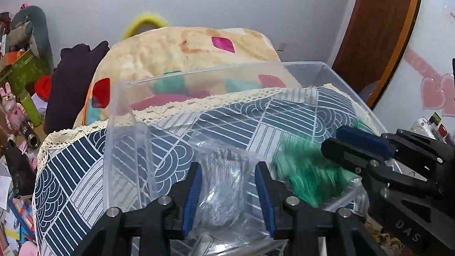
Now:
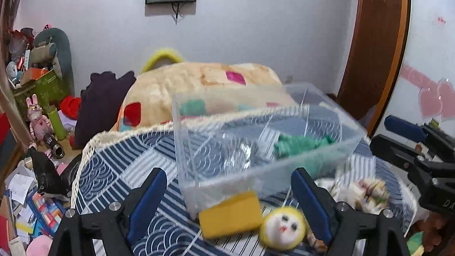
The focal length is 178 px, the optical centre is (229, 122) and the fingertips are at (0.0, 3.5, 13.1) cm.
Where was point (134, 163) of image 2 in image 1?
[83, 179]
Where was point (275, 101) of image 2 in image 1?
[271, 74]
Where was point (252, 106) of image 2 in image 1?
[242, 81]
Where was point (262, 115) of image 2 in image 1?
[256, 101]
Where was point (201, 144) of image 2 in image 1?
[167, 150]
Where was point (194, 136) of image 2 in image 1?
[157, 137]
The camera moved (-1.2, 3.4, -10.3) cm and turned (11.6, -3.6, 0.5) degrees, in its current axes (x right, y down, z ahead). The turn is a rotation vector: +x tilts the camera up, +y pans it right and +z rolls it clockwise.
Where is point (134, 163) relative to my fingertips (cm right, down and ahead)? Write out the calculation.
Same point in image 1: (83, 179)
Lens distortion: too large to triangulate
Depth by eye ≈ 24.4 cm
Right of the camera ≈ -14.9 cm
Down from the camera ≈ 6.3 cm
Offset = (right, down, depth) - fingertips = (-14.9, 6.3, 24.4) - (0.0, 3.5, 13.1) = (-14.9, 2.8, 11.3) cm
Between the fingers? no
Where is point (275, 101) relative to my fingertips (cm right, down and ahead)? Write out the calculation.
Same point in image 1: (271, 74)
Lens distortion: small
Corrected for the turn = (271, 74) rotated by (-11.6, 3.6, -0.5) degrees = (281, 110)
Parallax in y = 110 - 101 = 9 px, too small to triangulate
Depth by eye ≈ 33.2 cm
Right of the camera ≈ 8.8 cm
Down from the camera ≈ -4.1 cm
Offset = (right, down, depth) - fingertips = (8.8, -4.1, 33.2) - (0.0, 3.5, 13.1) = (8.8, -7.6, 20.1) cm
Between the fingers? no
